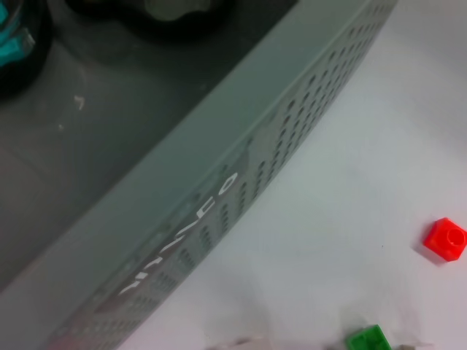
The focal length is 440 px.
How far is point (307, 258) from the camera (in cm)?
22.5
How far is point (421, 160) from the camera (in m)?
0.24
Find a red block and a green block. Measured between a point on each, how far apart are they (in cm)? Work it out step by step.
Red block: pixel (446, 240), depth ≈ 22.0 cm
Green block: pixel (368, 339), depth ≈ 20.8 cm
Difference across the image ≈ 6.1 cm
Depth difference = 22.0 - 20.8 = 1.2 cm
Straight-line distance = √(difference across the image² + depth difference²) = √(6.1² + 1.2²) = 6.2 cm
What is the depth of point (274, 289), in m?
0.22
